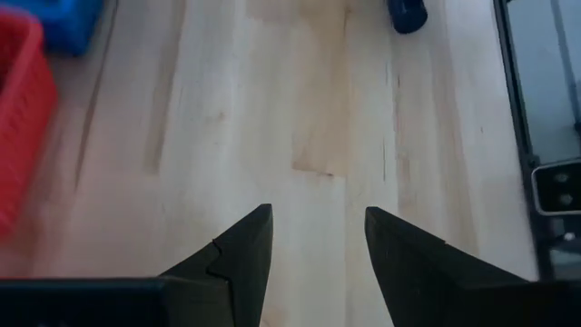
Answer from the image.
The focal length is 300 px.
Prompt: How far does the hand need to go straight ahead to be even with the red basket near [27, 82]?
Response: 42 millimeters

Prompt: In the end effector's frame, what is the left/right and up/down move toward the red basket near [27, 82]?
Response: 132 millimeters left; 46 millimeters up

